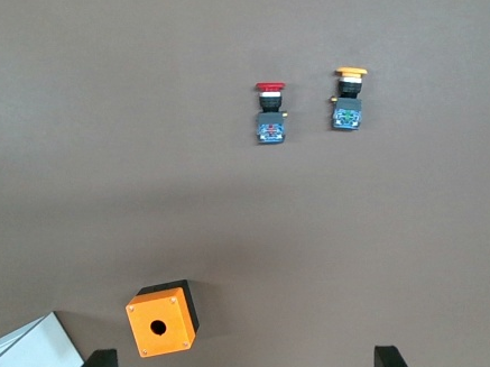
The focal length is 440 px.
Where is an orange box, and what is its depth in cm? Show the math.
Position in the image: (162, 319)
Endpoints: (154, 291), (169, 352)
Apparent size = √((169 - 154)² + (352 - 291)²) = 63 px
Actual size ≈ 8.5 cm
Depth = focal length × actual size / apparent size = 440 × 8.5 / 63 = 59.4 cm
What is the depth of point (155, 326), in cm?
58.6
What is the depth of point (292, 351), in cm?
65.0
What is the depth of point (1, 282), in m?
0.64
